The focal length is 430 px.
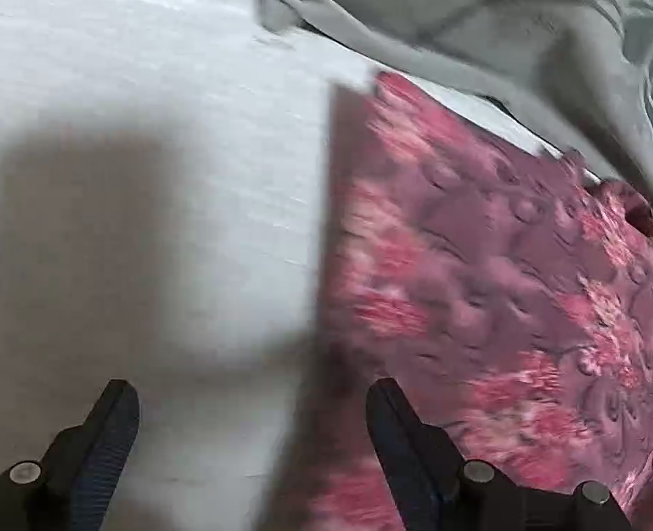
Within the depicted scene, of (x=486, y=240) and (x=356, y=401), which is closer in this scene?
(x=356, y=401)

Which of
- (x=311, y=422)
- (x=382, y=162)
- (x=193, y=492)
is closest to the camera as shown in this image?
(x=193, y=492)

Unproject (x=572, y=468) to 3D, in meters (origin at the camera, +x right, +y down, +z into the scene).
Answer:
(0.119, 0.091, 0.161)

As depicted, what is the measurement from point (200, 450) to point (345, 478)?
4.5 cm

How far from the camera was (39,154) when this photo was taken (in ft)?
0.45

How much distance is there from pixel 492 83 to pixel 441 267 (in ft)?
0.52

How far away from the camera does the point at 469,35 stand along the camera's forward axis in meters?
0.22

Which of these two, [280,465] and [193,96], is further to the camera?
[193,96]

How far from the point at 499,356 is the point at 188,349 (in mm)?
121

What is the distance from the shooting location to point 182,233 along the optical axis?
147 millimetres

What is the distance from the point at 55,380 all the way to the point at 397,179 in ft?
0.47

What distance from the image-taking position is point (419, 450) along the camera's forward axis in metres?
0.09

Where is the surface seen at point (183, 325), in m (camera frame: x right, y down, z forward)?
(-0.046, 0.020, 0.135)

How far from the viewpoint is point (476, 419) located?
149 millimetres

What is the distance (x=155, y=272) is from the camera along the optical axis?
0.14 meters

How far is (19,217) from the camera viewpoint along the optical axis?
125 millimetres

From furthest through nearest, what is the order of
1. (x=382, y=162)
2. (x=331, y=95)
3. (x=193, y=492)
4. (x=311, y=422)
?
1. (x=331, y=95)
2. (x=382, y=162)
3. (x=311, y=422)
4. (x=193, y=492)

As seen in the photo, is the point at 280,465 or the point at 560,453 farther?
the point at 560,453

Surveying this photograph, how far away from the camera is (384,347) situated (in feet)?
0.46

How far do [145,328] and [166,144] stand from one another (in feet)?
0.25

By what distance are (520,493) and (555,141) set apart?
27.7 cm

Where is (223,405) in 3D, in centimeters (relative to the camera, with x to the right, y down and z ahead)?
(-3.2, 4.5, 12.9)

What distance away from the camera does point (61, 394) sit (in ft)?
0.36
